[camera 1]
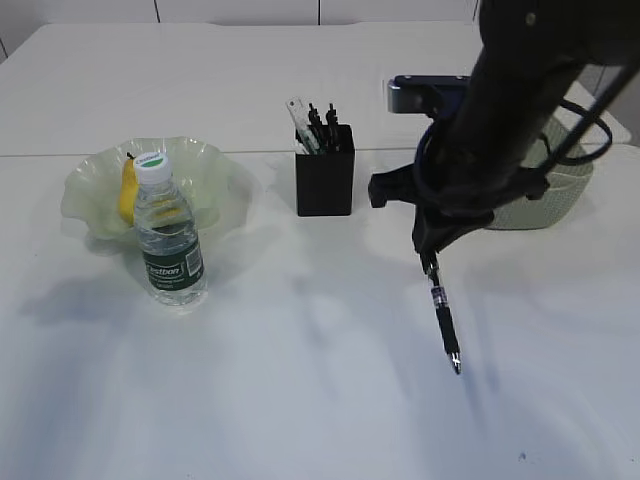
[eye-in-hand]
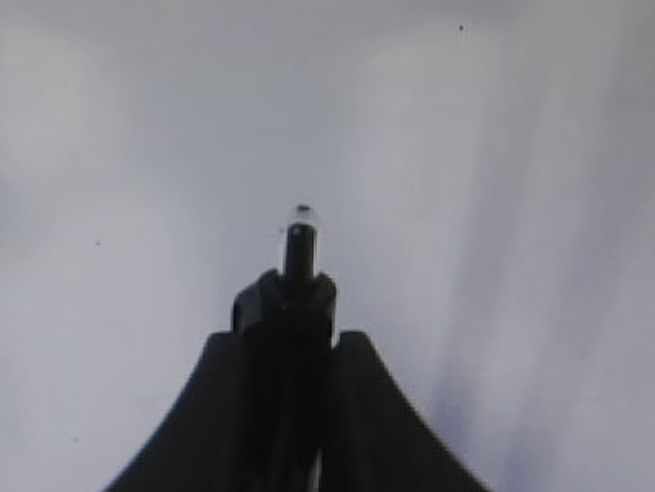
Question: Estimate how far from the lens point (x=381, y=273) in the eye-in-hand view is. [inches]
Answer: 9.6 in

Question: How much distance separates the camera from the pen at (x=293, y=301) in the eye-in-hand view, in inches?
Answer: 4.5 in

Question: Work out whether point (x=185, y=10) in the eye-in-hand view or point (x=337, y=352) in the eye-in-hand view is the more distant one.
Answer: point (x=185, y=10) in the eye-in-hand view

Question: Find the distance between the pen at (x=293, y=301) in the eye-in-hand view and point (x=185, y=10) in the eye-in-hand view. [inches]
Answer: 5.8 in

